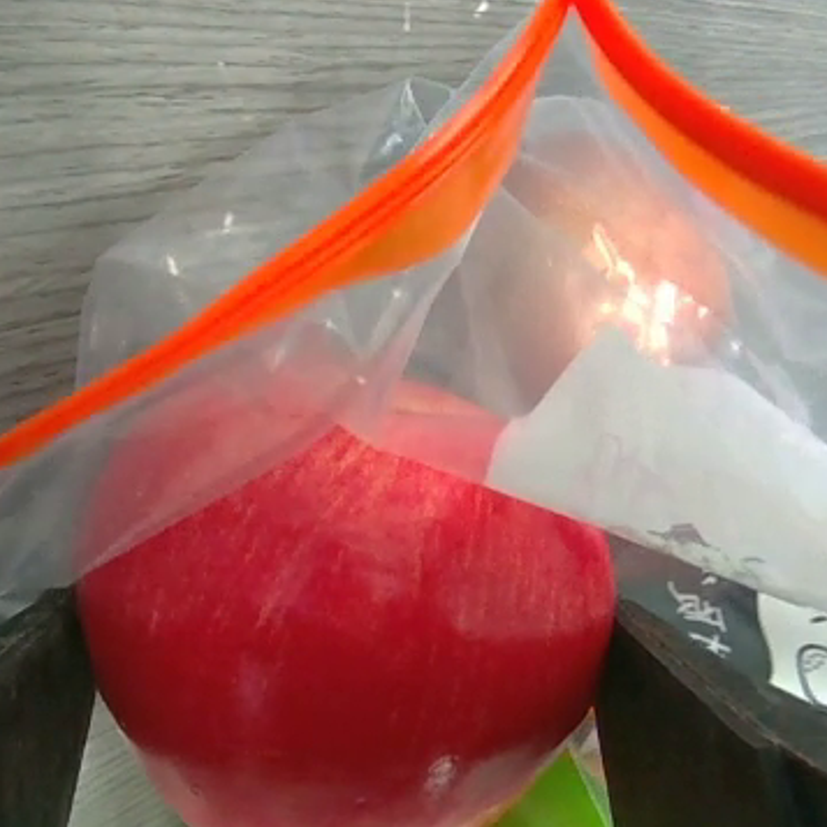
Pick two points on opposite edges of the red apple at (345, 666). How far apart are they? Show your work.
Physical size: about 7.0 cm
Opposite edges: (153, 780), (585, 526)
Size in the image = sqrt((585 - 153)^2 + (780 - 526)^2) = 501 px
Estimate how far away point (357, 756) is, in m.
0.11
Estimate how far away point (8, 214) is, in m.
0.13
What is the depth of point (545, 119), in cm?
22.3
